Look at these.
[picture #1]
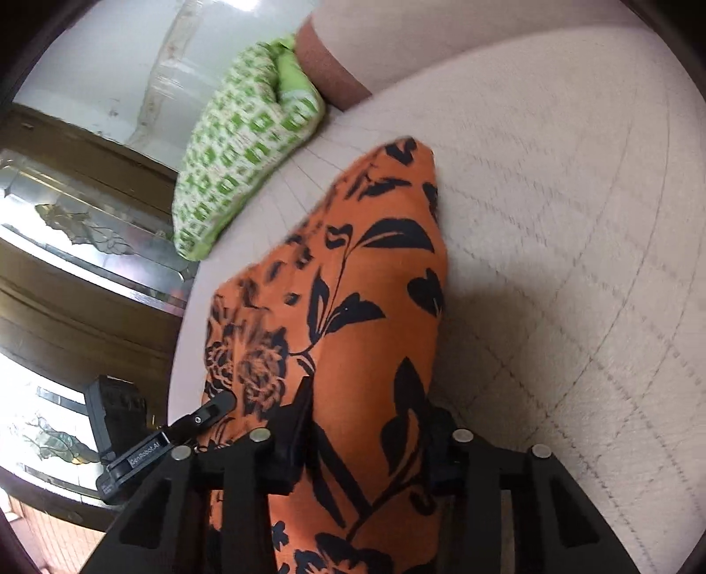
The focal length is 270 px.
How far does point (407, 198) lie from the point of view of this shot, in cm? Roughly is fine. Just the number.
13
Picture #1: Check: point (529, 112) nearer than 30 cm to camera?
yep
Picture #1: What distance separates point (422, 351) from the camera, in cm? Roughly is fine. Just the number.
10
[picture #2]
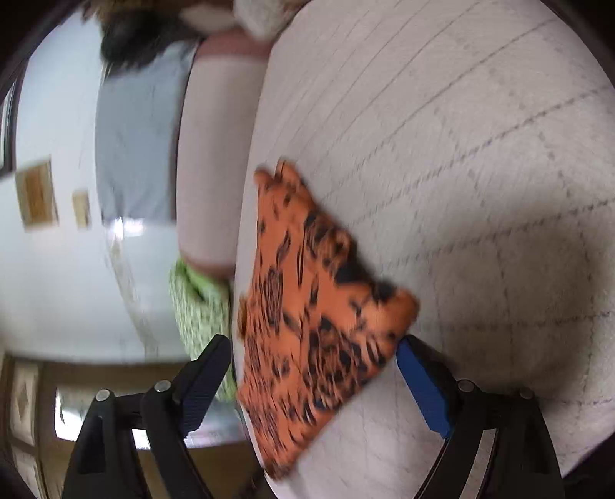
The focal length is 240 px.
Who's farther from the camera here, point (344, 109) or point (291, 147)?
point (291, 147)
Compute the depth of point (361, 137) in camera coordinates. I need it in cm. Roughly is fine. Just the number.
13
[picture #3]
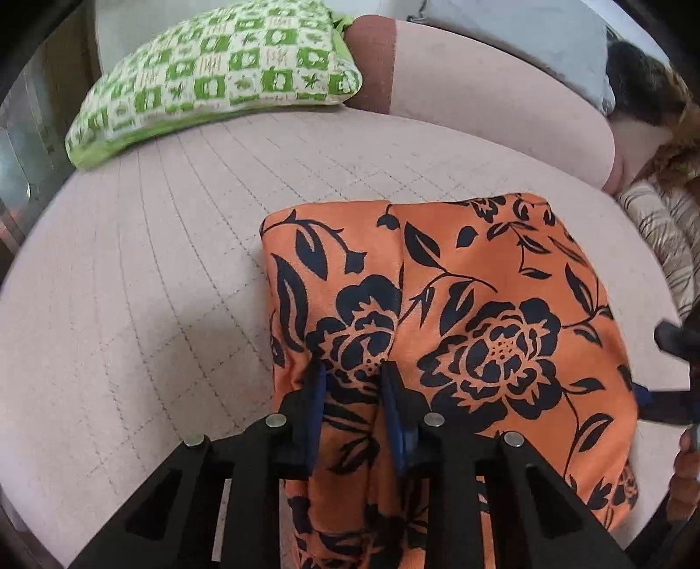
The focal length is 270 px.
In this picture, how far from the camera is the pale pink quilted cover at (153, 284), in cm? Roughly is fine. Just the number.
16
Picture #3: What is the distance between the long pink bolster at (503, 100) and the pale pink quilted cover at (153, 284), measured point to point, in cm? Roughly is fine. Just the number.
59
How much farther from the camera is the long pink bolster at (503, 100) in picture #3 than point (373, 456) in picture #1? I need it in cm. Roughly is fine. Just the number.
26
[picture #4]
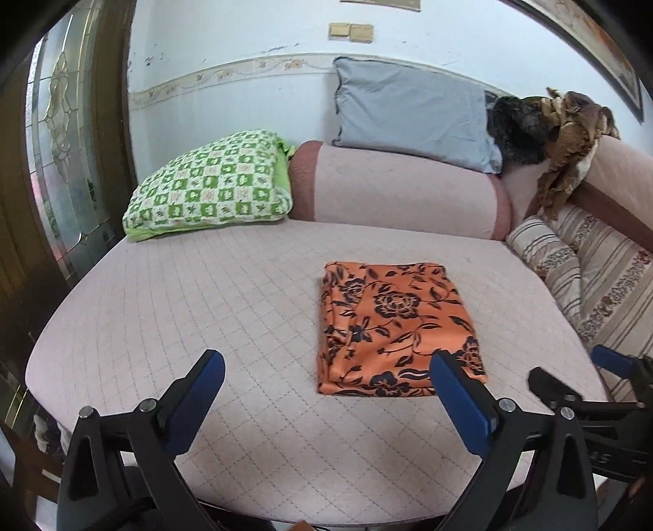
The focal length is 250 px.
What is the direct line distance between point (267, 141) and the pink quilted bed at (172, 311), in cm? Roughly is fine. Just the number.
62
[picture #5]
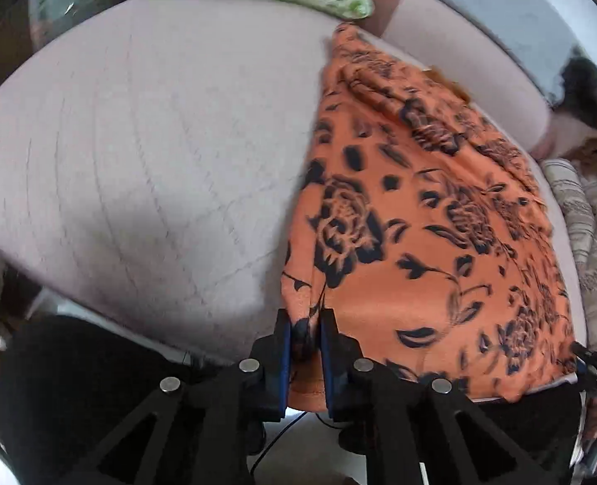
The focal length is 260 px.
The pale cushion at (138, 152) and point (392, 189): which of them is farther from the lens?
point (392, 189)
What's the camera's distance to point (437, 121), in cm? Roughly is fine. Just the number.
22
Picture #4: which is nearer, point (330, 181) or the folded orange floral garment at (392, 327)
folded orange floral garment at (392, 327)
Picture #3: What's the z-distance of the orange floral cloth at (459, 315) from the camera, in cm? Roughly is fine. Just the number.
13
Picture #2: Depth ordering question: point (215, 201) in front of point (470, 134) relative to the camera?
nope
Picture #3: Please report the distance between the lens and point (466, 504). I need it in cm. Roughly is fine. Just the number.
4
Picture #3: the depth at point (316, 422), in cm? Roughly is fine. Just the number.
8
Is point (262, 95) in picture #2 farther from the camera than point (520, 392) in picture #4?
yep
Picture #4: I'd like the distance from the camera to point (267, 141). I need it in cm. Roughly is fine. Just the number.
73
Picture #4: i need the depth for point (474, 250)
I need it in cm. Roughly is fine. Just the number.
67
